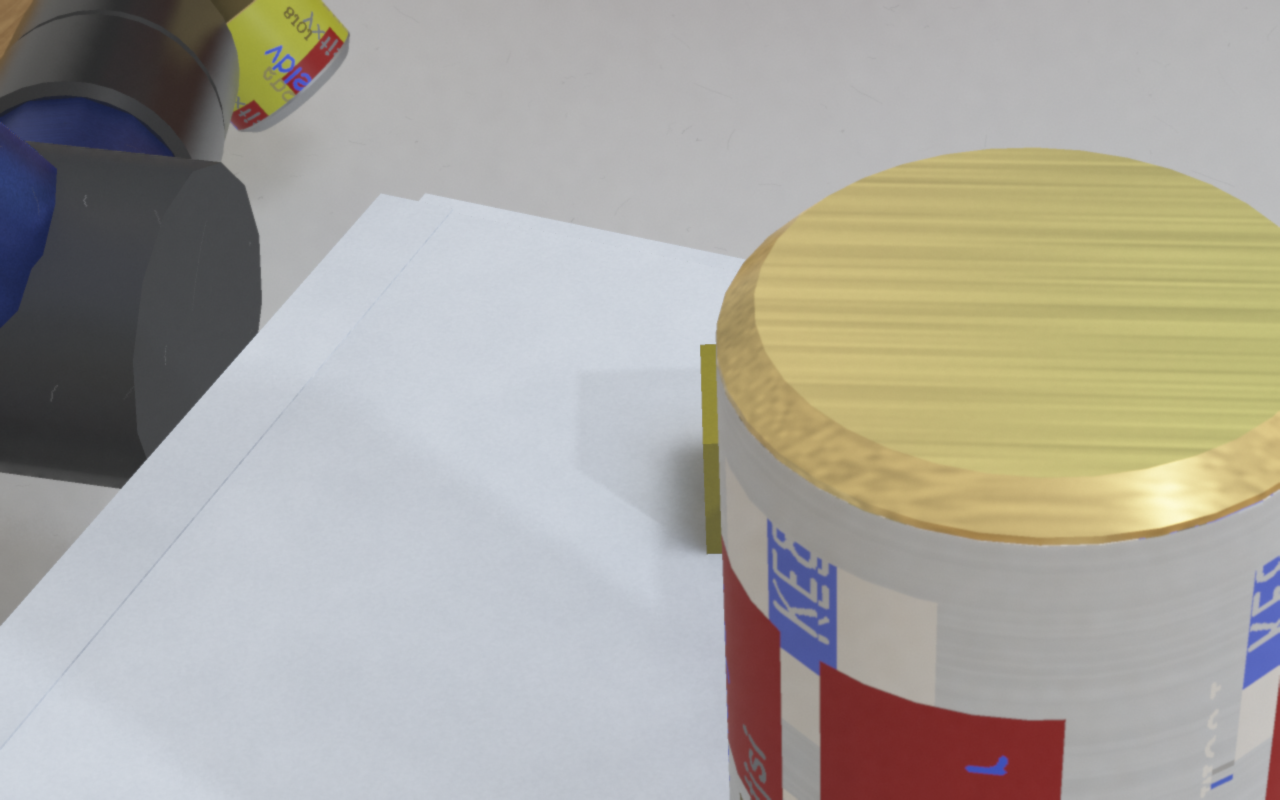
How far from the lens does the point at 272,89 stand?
3.416 ft

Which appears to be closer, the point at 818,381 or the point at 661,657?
the point at 818,381

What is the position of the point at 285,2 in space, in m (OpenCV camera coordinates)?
(-0.123, -0.138, 1.039)

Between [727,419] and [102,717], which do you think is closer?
[727,419]

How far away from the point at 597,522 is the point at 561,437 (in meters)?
0.023

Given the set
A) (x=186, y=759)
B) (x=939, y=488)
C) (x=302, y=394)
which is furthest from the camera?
(x=302, y=394)

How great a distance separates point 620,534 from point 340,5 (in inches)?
31.54

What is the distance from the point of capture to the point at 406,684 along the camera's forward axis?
44.4 centimetres

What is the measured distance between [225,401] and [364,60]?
28.24 inches

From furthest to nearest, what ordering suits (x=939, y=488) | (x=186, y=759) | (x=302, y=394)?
(x=302, y=394), (x=186, y=759), (x=939, y=488)

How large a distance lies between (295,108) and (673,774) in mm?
652

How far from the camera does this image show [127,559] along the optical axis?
469 mm

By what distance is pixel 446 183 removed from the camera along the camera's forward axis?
1129 mm

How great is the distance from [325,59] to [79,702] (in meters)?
0.624

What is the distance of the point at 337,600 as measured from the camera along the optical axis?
1.510 feet

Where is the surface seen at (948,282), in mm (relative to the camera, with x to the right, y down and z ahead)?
(32, -12, 309)

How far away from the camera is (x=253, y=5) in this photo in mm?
1032

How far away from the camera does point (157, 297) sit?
2.346 feet

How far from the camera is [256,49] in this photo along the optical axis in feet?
3.398

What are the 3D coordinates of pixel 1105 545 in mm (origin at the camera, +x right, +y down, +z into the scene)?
(44, 14, 283)

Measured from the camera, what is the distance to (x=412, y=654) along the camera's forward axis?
0.450 meters

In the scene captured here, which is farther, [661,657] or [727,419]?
[661,657]

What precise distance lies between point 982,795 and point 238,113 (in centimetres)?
78.0
